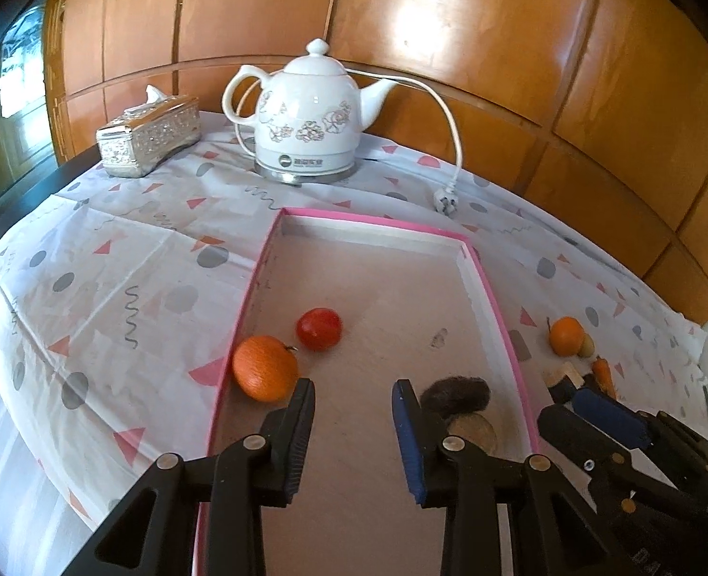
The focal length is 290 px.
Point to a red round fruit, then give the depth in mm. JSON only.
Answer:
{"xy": [319, 329], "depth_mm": 184}

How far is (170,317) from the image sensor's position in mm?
196

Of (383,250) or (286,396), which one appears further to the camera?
(383,250)

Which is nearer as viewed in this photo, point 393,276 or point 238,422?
point 238,422

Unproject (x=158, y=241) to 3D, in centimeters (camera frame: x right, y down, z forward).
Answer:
(-20.1, -5.1, 25.1)

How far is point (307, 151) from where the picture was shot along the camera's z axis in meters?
0.33

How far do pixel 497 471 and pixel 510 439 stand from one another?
0.427ft

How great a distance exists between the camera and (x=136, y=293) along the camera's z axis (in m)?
0.20

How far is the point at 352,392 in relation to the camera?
7.02 inches

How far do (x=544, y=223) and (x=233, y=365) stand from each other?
0.53m

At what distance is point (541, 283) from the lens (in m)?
0.31

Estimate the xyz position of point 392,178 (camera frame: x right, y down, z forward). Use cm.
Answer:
(5.7, -16.4, 41.5)

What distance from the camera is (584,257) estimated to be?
406 millimetres

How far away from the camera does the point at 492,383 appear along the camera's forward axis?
19.7 centimetres

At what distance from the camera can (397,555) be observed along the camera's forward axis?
10.9 centimetres

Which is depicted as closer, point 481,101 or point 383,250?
point 383,250

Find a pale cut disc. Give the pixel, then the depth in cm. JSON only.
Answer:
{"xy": [476, 430], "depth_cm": 14.3}

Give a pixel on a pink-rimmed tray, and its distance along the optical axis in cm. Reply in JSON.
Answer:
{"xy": [484, 288], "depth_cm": 23.6}

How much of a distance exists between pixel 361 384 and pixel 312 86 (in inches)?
12.88

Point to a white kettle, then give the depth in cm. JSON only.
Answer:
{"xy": [306, 120], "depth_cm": 30.5}

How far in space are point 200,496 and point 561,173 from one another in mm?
581
